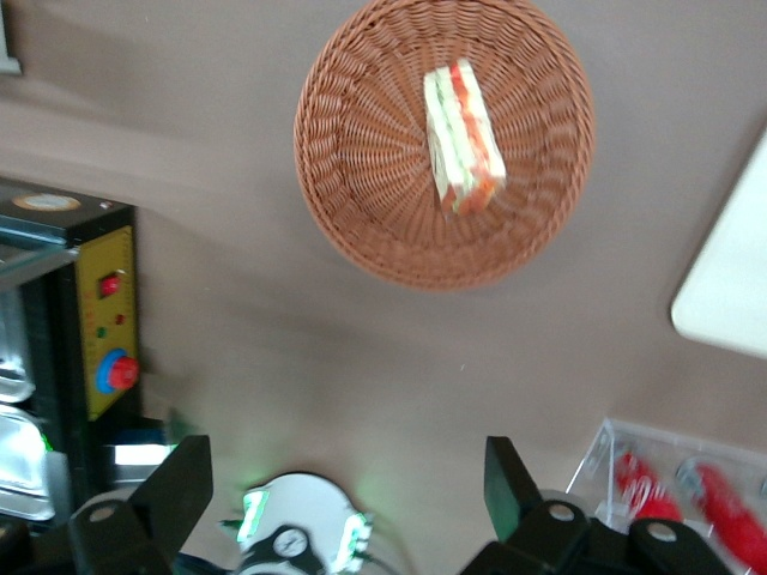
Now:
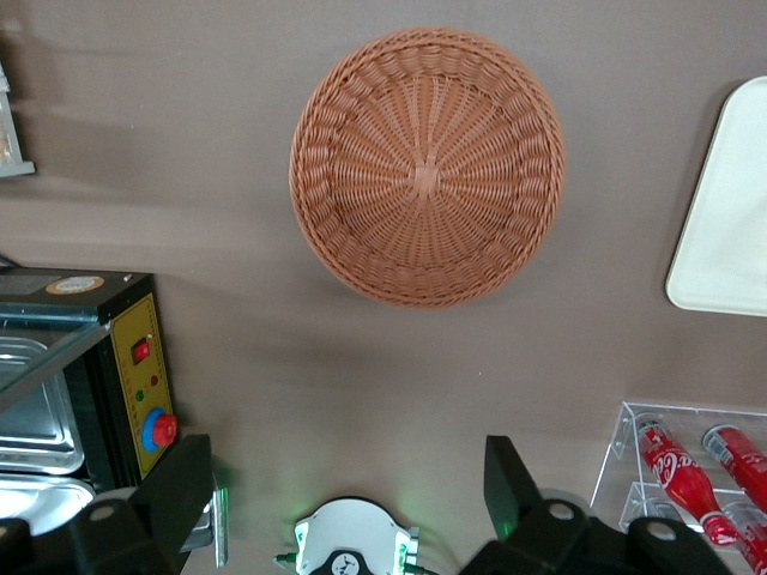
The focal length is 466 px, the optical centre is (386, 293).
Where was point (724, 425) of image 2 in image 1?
[702, 460]
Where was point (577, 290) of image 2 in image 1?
[578, 297]
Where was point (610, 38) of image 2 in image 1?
[665, 30]
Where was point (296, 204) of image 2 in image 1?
[298, 153]
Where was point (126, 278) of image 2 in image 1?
[104, 205]
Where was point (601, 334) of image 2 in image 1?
[594, 347]
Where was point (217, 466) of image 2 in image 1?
[175, 419]
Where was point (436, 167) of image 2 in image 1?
hidden
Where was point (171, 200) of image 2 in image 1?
[166, 130]
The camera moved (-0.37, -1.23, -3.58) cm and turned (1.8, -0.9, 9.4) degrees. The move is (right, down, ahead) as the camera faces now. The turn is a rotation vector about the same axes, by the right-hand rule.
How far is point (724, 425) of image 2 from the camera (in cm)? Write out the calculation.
In image 1: (702, 460)
Lens distortion: small
With the camera's turn undone = (702, 460) rotated by (-1.8, 0.9, -9.4) degrees = (741, 423)
Shift in x = 741 - 724 = 17 px
Pixels from centre = 741 - 386 = 355 px
Depth = (focal length * move right - pixels from centre * move ahead) / shift = (466 * (-0.37) - 355 * (-3.58)) / 17 = (-172.42 - (-1270.9)) / 17 = 1098.48 / 17 = 64.6 cm
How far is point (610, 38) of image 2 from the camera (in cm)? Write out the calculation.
In image 1: (665, 30)
Lens distortion: small
With the camera's turn undone = (665, 30) rotated by (-1.8, 0.9, -9.4) degrees = (624, 5)
Shift in y = 5 - 38 = -33 px
Pixels from centre = 5 - 293 = -288 px
Depth = (focal length * move down - pixels from centre * move ahead) / shift = (466 * (-1.23) - (-288) * (-3.58)) / (-33) = (-573.18 - 1031.04) / (-33) = -1604.22 / (-33) = 48.6 cm
